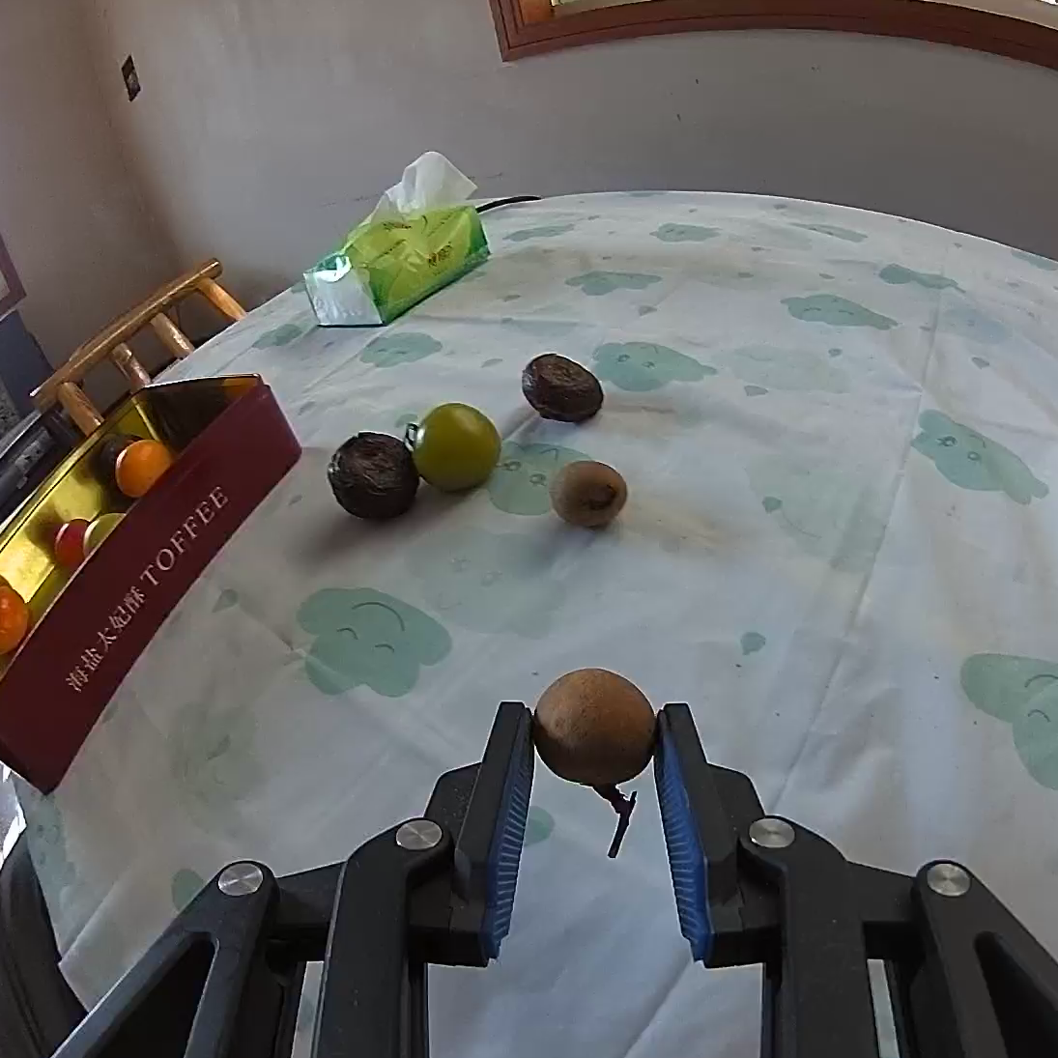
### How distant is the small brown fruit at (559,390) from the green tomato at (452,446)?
5.7 cm.

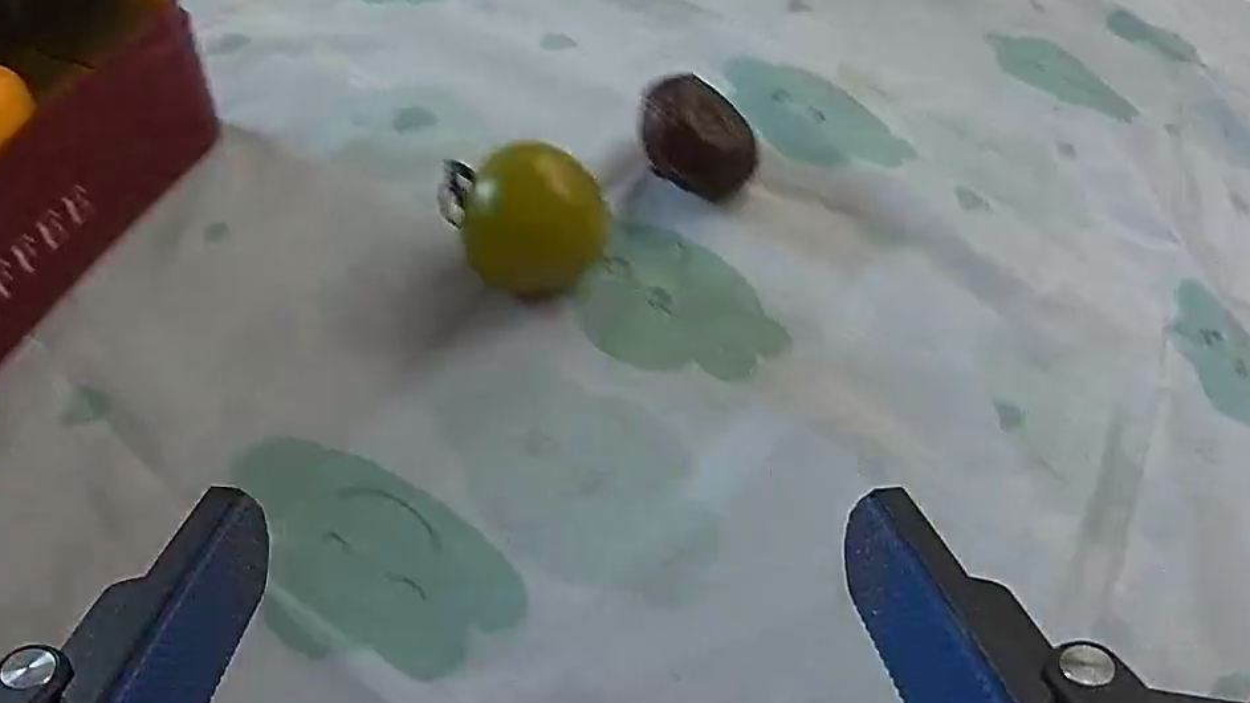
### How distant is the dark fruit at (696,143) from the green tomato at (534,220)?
5.6 cm.

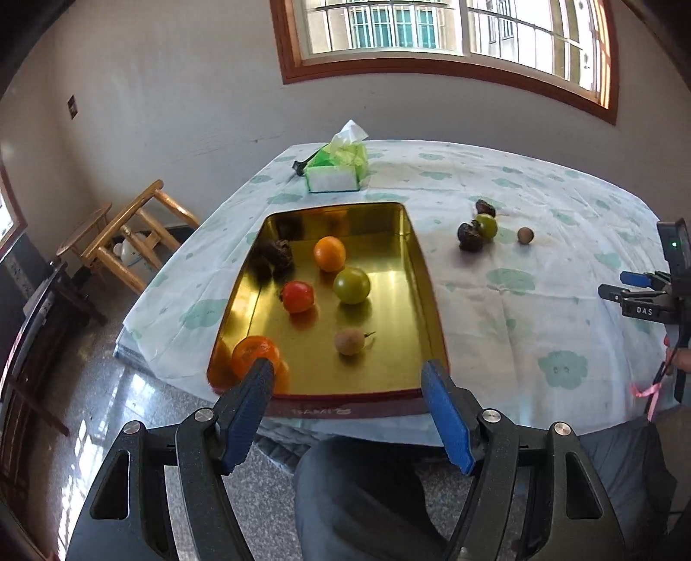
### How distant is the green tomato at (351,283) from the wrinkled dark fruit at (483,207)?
25.0 cm.

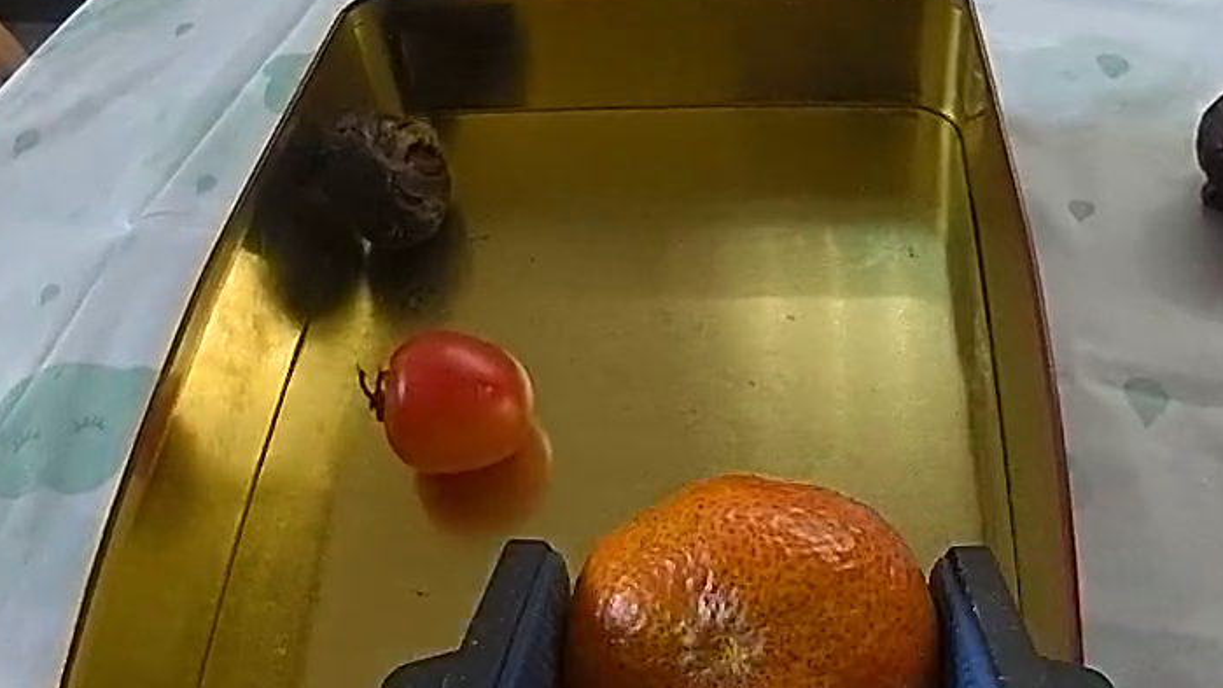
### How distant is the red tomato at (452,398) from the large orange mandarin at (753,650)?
14.0 cm.

